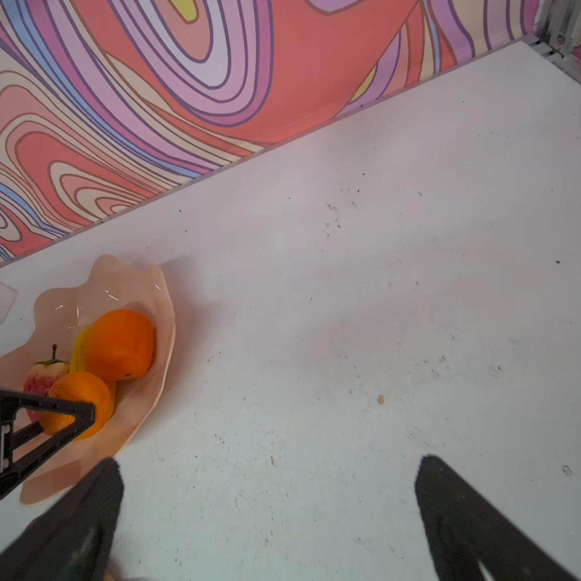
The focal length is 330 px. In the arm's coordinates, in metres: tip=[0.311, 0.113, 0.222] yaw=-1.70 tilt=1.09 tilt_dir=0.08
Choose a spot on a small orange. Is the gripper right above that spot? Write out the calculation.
Small orange: pixel (119, 335)
Going straight down, the gripper lands at: (356, 502)
Offset right in the picture: about -0.211 m
Offset up in the picture: about 0.141 m
Picture right, in the arm's axes = (cos(yaw), sin(yaw)) = (cos(-1.70), sin(-1.70)) = (-0.129, -0.992)
Picture up, in the arm's axes = (-sin(yaw), cos(yaw)) = (0.992, -0.129)
Move = offset right * picture right + offset up * picture up = -0.211 * (-0.129, -0.992) + 0.141 * (0.992, -0.129) = (0.167, 0.191) m
Target = tip + move = (0.311, 0.113) + (0.167, 0.191) = (0.478, 0.304) m
Distance to move = sqrt(0.167^2 + 0.191^2) = 0.254 m
Lined up (within 0.02 m)? 0.254 >= 0.02, so no
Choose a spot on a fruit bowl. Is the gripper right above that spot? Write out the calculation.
Fruit bowl: pixel (116, 287)
Going straight down, the gripper lands at: (356, 502)
Offset right in the picture: about -0.264 m
Offset up in the picture: about 0.226 m
Picture right, in the arm's axes = (cos(yaw), sin(yaw)) = (cos(-1.70), sin(-1.70)) = (-0.129, -0.992)
Picture up, in the arm's axes = (-sin(yaw), cos(yaw)) = (0.992, -0.129)
Move = offset right * picture right + offset up * picture up = -0.264 * (-0.129, -0.992) + 0.226 * (0.992, -0.129) = (0.258, 0.233) m
Target = tip + move = (0.311, 0.113) + (0.258, 0.233) = (0.569, 0.346) m
Distance to move = sqrt(0.258^2 + 0.233^2) = 0.348 m
Lined up (within 0.02 m)? 0.348 >= 0.02, so no
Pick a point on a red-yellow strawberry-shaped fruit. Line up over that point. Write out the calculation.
Red-yellow strawberry-shaped fruit: pixel (48, 370)
Going straight down, the gripper lands at: (356, 502)
Offset right in the picture: about -0.315 m
Offset up in the picture: about 0.124 m
Picture right, in the arm's axes = (cos(yaw), sin(yaw)) = (cos(-1.70), sin(-1.70)) = (-0.129, -0.992)
Picture up, in the arm's axes = (-sin(yaw), cos(yaw)) = (0.992, -0.129)
Move = offset right * picture right + offset up * picture up = -0.315 * (-0.129, -0.992) + 0.124 * (0.992, -0.129) = (0.164, 0.296) m
Target = tip + move = (0.311, 0.113) + (0.164, 0.296) = (0.475, 0.409) m
Distance to move = sqrt(0.164^2 + 0.296^2) = 0.338 m
Already lined up (within 0.02 m)? 0.338 >= 0.02, so no
